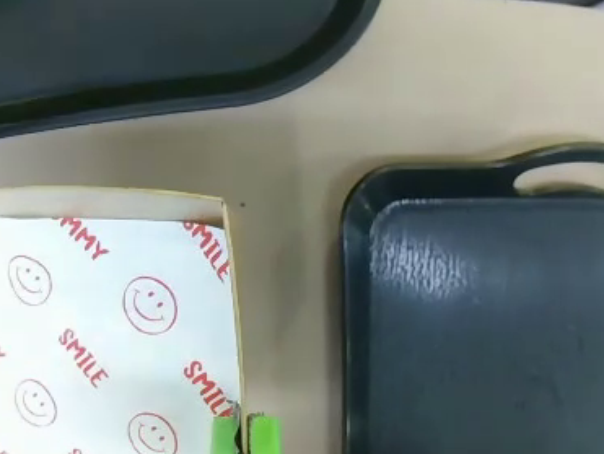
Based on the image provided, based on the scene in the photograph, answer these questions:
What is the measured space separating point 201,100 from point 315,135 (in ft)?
0.217

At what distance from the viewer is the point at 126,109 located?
0.316 metres

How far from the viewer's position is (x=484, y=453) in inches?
13.60

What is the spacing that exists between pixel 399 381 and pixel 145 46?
24.3 cm

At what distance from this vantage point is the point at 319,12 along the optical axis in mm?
320

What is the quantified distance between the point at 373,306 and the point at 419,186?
0.239 feet

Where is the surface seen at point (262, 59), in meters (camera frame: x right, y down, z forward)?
(-0.020, -0.094, 0.322)

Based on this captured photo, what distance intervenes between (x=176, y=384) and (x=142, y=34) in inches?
8.92

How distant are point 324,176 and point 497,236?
10.7 centimetres

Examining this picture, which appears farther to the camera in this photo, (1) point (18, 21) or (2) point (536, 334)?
(2) point (536, 334)

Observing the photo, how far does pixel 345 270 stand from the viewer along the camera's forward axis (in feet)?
1.008

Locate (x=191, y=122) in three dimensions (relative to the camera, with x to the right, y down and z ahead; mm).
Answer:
(-61, -59, 326)

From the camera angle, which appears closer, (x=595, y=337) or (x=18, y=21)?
(x=18, y=21)

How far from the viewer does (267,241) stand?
0.334 metres

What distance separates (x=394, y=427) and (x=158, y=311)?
0.227 m

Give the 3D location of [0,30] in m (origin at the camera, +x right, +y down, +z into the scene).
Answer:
(-0.177, -0.124, 0.312)

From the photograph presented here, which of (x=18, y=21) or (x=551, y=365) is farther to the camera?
(x=551, y=365)

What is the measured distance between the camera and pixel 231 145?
12.91 inches

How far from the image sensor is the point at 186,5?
12.42 inches

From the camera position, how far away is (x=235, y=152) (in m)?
0.328

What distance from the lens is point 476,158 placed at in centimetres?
33.4
